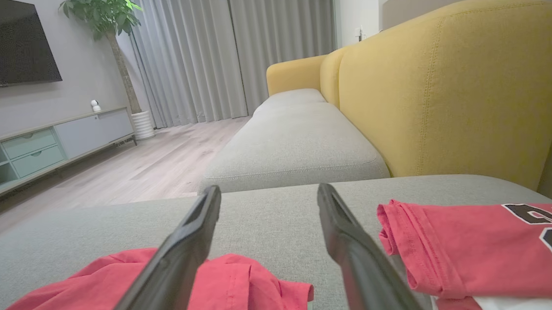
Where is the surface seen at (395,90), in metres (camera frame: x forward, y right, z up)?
(0.639, 0.305, 0.164)

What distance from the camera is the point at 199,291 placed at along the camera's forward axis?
0.193 meters

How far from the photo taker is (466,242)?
0.229 meters

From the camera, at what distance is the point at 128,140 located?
3.218 metres

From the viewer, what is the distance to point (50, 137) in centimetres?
192.1

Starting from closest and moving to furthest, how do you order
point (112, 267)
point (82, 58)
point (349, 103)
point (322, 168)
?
1. point (112, 267)
2. point (322, 168)
3. point (349, 103)
4. point (82, 58)

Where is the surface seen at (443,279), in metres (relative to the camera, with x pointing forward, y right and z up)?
(0.195, 0.140, -0.104)

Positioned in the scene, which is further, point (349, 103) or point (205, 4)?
point (205, 4)

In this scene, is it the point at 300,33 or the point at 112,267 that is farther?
the point at 300,33

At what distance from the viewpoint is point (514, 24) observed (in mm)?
456

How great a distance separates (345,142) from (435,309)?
601mm

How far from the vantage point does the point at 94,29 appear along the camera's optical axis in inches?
111.63

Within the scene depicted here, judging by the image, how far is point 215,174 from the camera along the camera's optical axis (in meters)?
0.711

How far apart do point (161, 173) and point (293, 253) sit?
1.781 m

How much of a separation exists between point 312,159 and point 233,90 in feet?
11.110

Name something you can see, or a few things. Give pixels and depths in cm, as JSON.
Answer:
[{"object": "red garment", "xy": [226, 290], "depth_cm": 19.0}]

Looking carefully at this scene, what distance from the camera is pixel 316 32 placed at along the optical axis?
11.473ft

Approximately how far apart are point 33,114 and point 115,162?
32.84 inches
